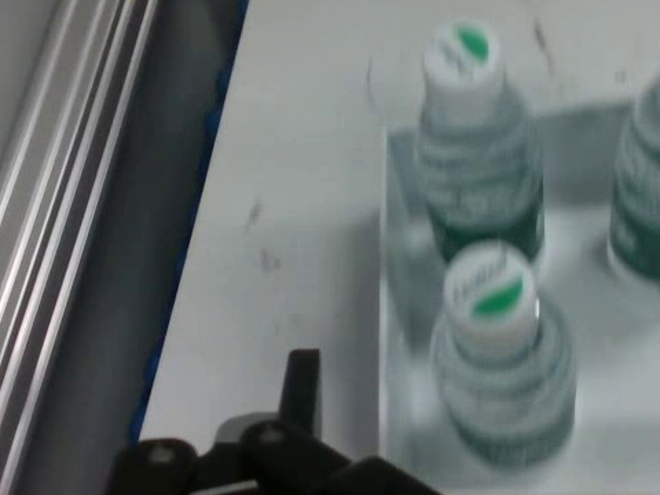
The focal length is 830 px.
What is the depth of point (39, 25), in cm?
66.6
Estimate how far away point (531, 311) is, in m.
0.284
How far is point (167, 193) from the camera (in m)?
0.807
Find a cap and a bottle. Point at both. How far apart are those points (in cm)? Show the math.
Cap: at (490, 290), depth ≈ 28.3 cm
Bottle: at (480, 162), depth ≈ 36.1 cm
Difference across the image ≈ 5.0 cm
Depth difference = 36.1 - 28.3 = 7.8 cm
Total distance = √(difference across the image² + depth difference²) = √(5.0² + 7.8²) = 9.3 cm
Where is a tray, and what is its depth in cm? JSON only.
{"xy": [630, 453], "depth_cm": 42.0}
